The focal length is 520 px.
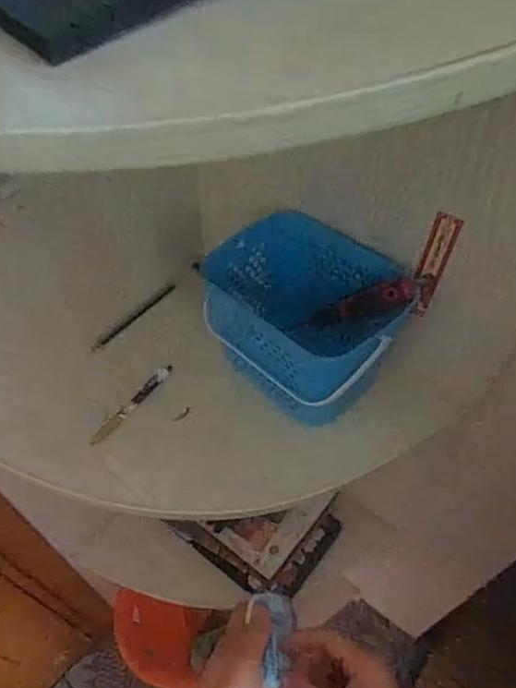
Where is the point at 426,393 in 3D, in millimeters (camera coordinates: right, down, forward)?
(206, 65, 655)

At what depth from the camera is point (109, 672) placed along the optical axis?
114.2cm

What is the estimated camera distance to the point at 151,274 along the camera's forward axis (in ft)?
2.347

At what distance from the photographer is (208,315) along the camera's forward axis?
23.96 inches

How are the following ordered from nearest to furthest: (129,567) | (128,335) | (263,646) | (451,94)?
(451,94), (263,646), (128,335), (129,567)

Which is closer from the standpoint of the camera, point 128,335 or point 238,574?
point 128,335

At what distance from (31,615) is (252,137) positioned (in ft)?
3.605

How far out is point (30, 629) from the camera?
993 mm

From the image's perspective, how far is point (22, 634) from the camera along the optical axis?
97.7cm

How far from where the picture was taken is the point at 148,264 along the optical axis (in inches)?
27.72

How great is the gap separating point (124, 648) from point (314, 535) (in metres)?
0.485

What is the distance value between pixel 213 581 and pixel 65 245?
0.595m

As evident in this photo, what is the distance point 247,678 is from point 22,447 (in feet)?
1.447

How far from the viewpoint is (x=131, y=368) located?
0.729 m

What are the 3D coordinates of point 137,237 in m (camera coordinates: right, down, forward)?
(-0.158, -0.133, 0.675)

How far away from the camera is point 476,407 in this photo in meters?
0.619

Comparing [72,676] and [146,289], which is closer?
[146,289]

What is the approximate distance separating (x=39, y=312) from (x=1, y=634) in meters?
0.758

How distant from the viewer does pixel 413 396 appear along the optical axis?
66.3 cm

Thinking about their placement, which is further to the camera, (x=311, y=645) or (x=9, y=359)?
(x=9, y=359)

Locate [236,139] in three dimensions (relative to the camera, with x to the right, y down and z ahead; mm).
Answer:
(-11, -88, 240)

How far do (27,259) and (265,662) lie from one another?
45.1 cm

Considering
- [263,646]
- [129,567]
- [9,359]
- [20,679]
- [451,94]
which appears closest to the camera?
[451,94]
